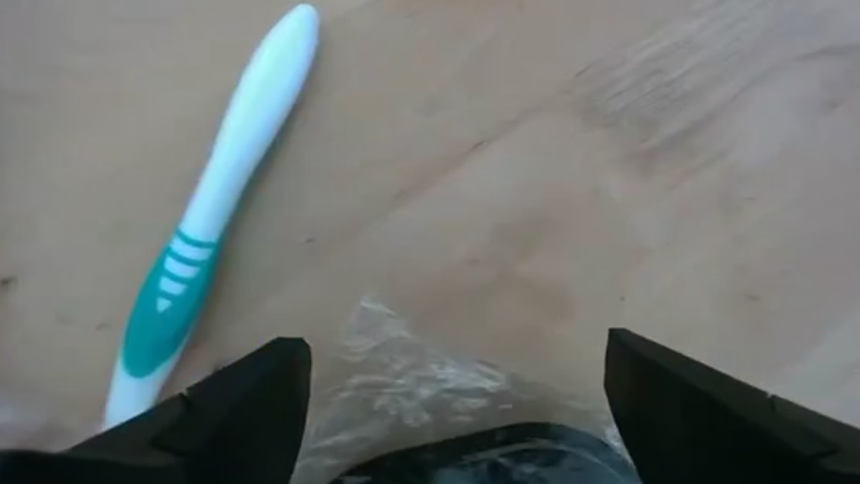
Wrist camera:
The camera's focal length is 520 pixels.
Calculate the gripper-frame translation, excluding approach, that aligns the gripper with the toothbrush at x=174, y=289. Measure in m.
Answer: Left 0.060 meters and up 0.011 meters
